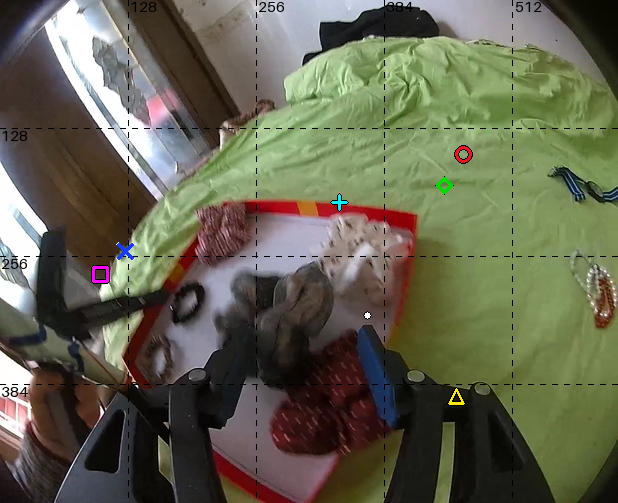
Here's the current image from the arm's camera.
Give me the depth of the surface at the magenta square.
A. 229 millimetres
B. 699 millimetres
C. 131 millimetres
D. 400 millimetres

B

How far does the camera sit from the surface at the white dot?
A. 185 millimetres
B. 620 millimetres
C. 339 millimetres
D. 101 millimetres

A

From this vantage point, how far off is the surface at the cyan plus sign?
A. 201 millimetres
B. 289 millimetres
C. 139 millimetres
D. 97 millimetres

B

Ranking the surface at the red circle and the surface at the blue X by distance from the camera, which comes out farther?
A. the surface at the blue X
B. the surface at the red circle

A

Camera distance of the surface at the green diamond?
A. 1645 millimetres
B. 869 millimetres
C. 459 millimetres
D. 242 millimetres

D

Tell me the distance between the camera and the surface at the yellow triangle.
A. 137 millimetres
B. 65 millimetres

B

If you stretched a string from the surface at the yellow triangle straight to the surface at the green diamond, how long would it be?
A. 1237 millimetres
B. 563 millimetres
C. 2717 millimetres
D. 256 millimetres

D

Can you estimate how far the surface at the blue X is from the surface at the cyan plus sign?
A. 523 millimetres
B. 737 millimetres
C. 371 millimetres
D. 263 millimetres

A

